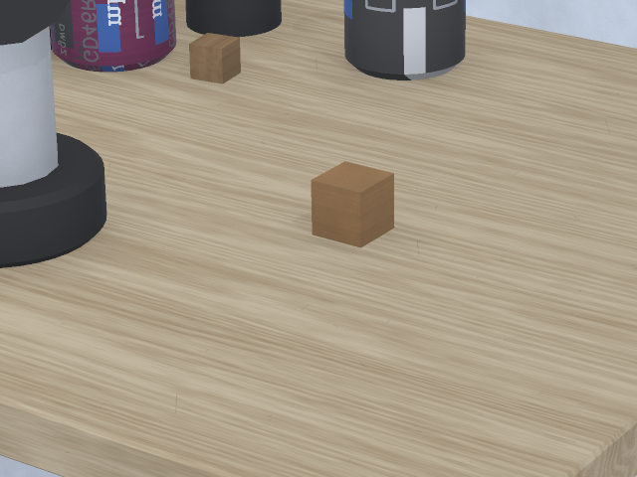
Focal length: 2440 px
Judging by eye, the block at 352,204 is 121 cm from the camera.
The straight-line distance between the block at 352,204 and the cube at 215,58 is 25 cm.
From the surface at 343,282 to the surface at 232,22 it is 37 cm.
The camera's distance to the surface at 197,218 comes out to 125 cm.
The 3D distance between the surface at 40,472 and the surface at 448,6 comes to 86 cm.
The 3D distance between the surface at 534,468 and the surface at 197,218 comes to 31 cm.
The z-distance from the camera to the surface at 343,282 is 118 cm.
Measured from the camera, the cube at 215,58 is 143 cm away.
